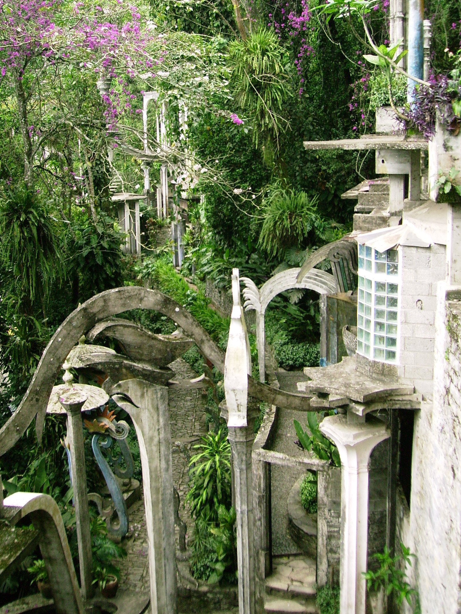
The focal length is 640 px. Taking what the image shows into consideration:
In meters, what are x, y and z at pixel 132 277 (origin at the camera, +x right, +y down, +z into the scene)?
(-2.12, -0.65, 13.80)

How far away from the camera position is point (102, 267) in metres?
9.94

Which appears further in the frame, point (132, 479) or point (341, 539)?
point (132, 479)

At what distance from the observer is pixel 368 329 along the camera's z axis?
604 centimetres

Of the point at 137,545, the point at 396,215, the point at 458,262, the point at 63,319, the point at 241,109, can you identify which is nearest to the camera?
the point at 458,262

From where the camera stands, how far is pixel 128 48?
9040mm

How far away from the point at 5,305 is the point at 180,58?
4983mm

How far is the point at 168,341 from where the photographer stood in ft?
15.4

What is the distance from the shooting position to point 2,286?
9029 millimetres

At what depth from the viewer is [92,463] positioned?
9.04 m

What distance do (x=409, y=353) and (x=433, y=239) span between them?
1.04 metres

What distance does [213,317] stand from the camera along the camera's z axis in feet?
42.1

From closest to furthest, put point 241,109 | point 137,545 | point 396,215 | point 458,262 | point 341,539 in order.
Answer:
point 458,262 → point 341,539 → point 396,215 → point 137,545 → point 241,109

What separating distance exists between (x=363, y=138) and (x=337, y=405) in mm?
2640

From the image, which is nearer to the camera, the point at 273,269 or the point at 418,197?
the point at 418,197

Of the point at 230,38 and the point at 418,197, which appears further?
the point at 230,38

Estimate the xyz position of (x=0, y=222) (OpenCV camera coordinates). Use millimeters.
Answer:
(-2992, -1103, 8262)

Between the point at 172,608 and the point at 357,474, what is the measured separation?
1.84m

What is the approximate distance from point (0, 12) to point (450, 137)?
6.58 meters

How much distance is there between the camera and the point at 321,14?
1139 cm

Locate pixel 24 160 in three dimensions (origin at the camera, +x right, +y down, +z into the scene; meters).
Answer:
(-2.98, -2.12, 9.13)

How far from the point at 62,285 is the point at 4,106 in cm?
304

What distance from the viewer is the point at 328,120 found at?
41.0 feet
